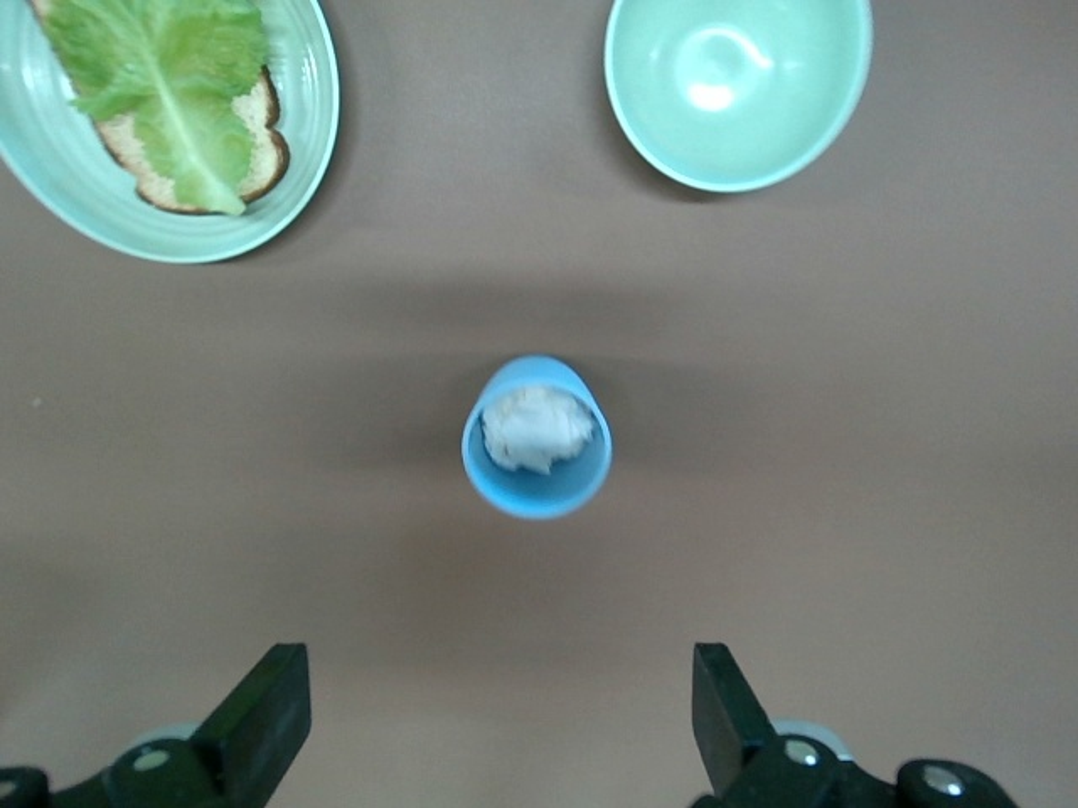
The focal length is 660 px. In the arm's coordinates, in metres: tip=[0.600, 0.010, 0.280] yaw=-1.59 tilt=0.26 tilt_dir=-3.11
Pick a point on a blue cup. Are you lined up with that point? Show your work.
Blue cup: pixel (529, 495)
Spot straight below the gripper: (519, 389)
Error right in the picture ~ 0.004 m
Error up in the picture ~ -0.059 m
Picture right, in the arm's axes = (cos(yaw), sin(yaw)) = (cos(-1.59), sin(-1.59)) = (-0.019, -1.000)
Picture up, in the arm's axes = (-sin(yaw), cos(yaw)) = (1.000, -0.019)
Move = error right * picture right + error up * picture up = 0.004 * (-0.019, -1.000) + (-0.059) * (1.000, -0.019) = (-0.059, -0.003) m
Target = tip + move = (0.600, 0.010) + (-0.059, -0.003) = (0.541, 0.007) m
Length of the move = sqrt((-0.059)**2 + (-0.003)**2) = 0.059 m
Lined up (within 0.02 m)? 0.059 >= 0.02, so no
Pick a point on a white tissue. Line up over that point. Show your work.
White tissue: pixel (536, 428)
Spot straight below the gripper: (519, 389)
Error right in the picture ~ 0.009 m
Error up in the picture ~ -0.026 m
Picture right, in the arm's axes = (cos(yaw), sin(yaw)) = (cos(-1.59), sin(-1.59)) = (-0.019, -1.000)
Picture up, in the arm's axes = (-sin(yaw), cos(yaw)) = (1.000, -0.019)
Move = error right * picture right + error up * picture up = 0.009 * (-0.019, -1.000) + (-0.026) * (1.000, -0.019) = (-0.026, -0.009) m
Target = tip + move = (0.600, 0.010) + (-0.026, -0.009) = (0.574, 0.001) m
Length of the move = sqrt((-0.026)**2 + (-0.009)**2) = 0.028 m
Lined up to begin with (within 0.02 m)? 0.028 >= 0.02, so no
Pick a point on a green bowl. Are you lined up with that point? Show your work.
Green bowl: pixel (731, 91)
Spot straight below the gripper: (519, 389)
Error right in the picture ~ 0.127 m
Error up in the picture ~ 0.158 m
Picture right, in the arm's axes = (cos(yaw), sin(yaw)) = (cos(-1.59), sin(-1.59)) = (-0.019, -1.000)
Picture up, in the arm's axes = (-sin(yaw), cos(yaw)) = (1.000, -0.019)
Move = error right * picture right + error up * picture up = 0.127 * (-0.019, -1.000) + 0.158 * (1.000, -0.019) = (0.156, -0.130) m
Target = tip + move = (0.600, 0.010) + (0.156, -0.130) = (0.756, -0.120) m
Length of the move = sqrt(0.156**2 + (-0.130)**2) = 0.203 m
Lined up (within 0.02 m)? 0.203 >= 0.02, so no
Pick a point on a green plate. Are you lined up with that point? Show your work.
Green plate: pixel (51, 143)
Spot straight below the gripper: (519, 389)
Error right in the picture ~ -0.268 m
Error up in the picture ~ 0.138 m
Picture right, in the arm's axes = (cos(yaw), sin(yaw)) = (cos(-1.59), sin(-1.59)) = (-0.019, -1.000)
Picture up, in the arm's axes = (-sin(yaw), cos(yaw)) = (1.000, -0.019)
Move = error right * picture right + error up * picture up = -0.268 * (-0.019, -1.000) + 0.138 * (1.000, -0.019) = (0.143, 0.265) m
Target = tip + move = (0.600, 0.010) + (0.143, 0.265) = (0.743, 0.275) m
Length of the move = sqrt(0.143**2 + 0.265**2) = 0.301 m
Lined up (within 0.02 m)? 0.301 >= 0.02, so no
